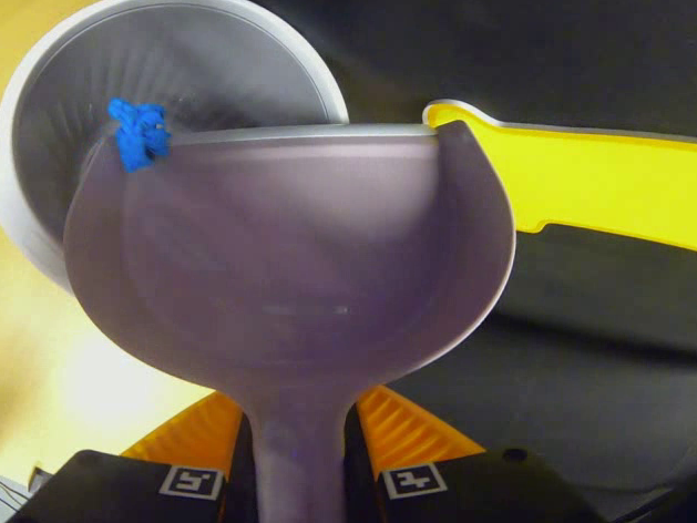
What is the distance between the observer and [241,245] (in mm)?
172

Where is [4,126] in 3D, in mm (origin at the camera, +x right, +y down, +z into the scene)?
(-166, -70, 98)

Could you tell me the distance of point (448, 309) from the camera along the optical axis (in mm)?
159

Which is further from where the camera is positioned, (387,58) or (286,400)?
(387,58)

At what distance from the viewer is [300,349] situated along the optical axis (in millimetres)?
159

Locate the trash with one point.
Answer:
(140,132)

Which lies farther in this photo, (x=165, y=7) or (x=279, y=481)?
(x=165, y=7)

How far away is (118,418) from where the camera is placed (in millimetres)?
314

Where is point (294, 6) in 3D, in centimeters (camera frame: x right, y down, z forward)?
(-2.8, -17.9, 16.5)

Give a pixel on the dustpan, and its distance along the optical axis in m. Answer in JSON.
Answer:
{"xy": [293, 262], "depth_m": 0.174}

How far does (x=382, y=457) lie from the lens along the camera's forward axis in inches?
3.50

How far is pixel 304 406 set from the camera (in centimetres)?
10.9

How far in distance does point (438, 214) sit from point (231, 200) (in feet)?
0.36

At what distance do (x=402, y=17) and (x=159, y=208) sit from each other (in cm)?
17.6

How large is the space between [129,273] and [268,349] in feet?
0.27

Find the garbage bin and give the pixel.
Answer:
(163, 69)

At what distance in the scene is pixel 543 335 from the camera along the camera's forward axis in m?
0.48

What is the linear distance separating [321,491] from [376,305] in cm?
10.7

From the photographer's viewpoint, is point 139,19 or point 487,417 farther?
point 487,417

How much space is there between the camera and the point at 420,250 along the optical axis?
0.18 metres
